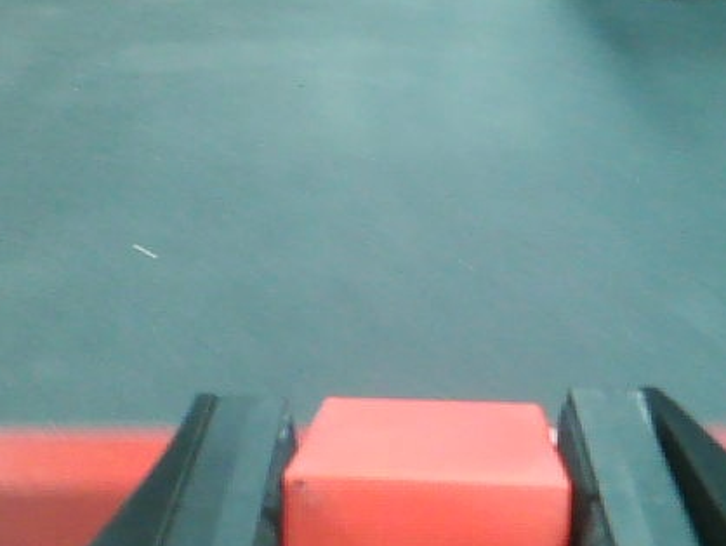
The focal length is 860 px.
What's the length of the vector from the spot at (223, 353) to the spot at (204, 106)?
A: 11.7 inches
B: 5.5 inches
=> A: 11.7 inches
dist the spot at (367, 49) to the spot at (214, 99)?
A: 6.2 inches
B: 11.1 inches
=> A: 6.2 inches
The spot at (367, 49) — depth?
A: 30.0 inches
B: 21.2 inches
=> A: 30.0 inches
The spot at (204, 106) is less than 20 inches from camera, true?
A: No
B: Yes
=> A: No
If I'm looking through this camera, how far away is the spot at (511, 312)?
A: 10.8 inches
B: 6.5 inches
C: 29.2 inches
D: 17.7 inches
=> D: 17.7 inches
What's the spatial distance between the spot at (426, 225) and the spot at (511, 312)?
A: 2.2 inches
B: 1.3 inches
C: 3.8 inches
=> C: 3.8 inches
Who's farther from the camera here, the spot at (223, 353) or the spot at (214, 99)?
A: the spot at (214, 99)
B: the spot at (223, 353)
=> A: the spot at (214, 99)
